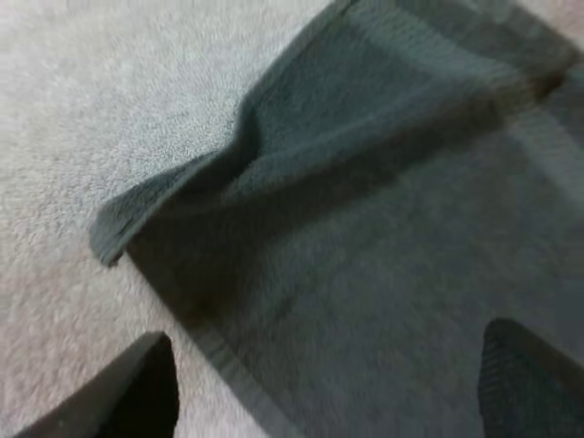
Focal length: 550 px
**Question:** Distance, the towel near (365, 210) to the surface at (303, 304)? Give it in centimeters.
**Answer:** Roughly 6.2 cm.

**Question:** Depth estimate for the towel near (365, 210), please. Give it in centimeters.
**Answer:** 30.5 cm.

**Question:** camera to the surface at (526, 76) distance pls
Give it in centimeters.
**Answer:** Looks like 32.4 cm.

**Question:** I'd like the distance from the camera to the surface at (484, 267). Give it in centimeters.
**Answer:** It's roughly 30.3 cm from the lens.

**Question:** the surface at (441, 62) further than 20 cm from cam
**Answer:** yes

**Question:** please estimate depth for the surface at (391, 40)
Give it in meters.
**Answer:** Around 0.322 m.

